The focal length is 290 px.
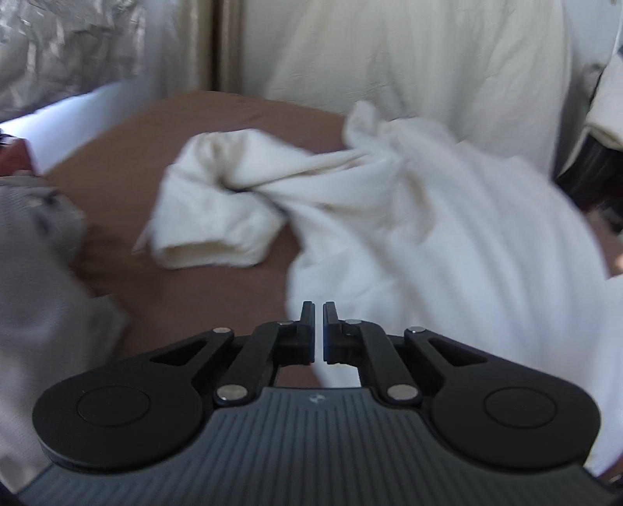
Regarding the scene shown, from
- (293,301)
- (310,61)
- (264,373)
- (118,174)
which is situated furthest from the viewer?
(310,61)

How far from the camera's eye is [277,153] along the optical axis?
0.294 meters

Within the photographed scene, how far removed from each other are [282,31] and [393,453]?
121.3 centimetres

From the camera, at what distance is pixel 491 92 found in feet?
1.872

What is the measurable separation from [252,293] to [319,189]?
0.115 meters

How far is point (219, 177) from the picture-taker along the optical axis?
28.1cm

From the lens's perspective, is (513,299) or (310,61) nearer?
(513,299)

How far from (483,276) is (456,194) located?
0.144 m

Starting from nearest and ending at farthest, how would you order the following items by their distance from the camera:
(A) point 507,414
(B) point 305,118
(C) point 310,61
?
(A) point 507,414, (B) point 305,118, (C) point 310,61

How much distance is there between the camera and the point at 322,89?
0.713 m

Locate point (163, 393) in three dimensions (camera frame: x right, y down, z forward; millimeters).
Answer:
(-37, 33, 60)

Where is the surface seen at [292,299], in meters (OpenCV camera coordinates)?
(-0.019, 0.033, 0.244)

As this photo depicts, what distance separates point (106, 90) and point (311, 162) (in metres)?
0.974

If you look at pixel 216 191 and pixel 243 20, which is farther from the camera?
pixel 243 20

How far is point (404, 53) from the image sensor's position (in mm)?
574

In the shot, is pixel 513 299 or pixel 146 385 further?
pixel 513 299

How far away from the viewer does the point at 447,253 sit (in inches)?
11.46

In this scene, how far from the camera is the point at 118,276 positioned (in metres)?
0.234

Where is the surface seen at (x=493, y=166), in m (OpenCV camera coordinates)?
(0.343, -0.178, 0.471)

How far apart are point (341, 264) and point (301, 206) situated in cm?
7.1

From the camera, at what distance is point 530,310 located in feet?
0.834

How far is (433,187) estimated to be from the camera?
0.361m

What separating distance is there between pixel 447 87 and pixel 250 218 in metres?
0.636
